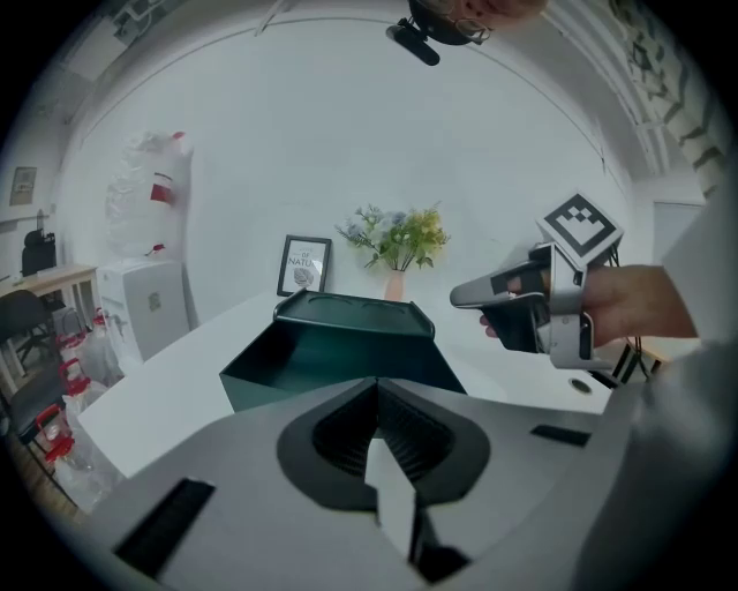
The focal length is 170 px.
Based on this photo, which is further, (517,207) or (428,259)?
(517,207)

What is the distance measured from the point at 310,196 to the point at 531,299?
618 millimetres

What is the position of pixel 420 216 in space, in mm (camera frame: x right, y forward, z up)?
(124, 408, 193)

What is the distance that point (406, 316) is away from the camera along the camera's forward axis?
31.5cm

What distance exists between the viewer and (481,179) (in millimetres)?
534

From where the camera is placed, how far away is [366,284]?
1.989 feet

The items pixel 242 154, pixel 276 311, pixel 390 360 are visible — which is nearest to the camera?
pixel 276 311

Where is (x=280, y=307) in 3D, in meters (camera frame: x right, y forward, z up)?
(-0.135, 0.242, -0.022)

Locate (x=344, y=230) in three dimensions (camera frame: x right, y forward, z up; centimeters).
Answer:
(-7.5, 46.9, 17.7)

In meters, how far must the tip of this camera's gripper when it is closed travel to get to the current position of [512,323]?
0.17

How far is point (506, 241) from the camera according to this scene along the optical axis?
0.61 meters

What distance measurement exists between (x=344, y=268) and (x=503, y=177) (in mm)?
749

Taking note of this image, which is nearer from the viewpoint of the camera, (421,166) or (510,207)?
(421,166)

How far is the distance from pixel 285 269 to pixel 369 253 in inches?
11.21

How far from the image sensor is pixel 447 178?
0.53 m

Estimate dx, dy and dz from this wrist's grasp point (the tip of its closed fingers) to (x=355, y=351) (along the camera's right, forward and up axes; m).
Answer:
(-0.031, 0.147, -0.036)

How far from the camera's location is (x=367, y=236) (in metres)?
0.47

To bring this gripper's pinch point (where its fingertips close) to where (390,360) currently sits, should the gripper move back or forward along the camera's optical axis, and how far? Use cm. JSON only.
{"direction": "forward", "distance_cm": 15.3}

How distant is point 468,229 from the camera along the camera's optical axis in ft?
1.92

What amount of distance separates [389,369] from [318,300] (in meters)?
0.18

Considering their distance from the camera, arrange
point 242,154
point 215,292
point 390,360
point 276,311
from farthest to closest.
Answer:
1. point 215,292
2. point 242,154
3. point 390,360
4. point 276,311

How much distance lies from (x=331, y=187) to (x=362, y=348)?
519 millimetres

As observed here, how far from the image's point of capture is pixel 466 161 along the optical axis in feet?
1.68

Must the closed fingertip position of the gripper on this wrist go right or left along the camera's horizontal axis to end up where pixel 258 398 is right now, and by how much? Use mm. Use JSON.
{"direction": "left", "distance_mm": 113}

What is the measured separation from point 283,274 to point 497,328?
1.868 ft

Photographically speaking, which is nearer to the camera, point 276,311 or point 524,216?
point 276,311

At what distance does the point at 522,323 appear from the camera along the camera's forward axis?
0.16 meters
